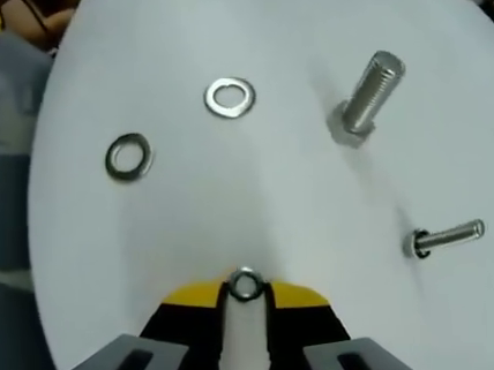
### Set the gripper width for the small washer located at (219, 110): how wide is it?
3.5 cm.

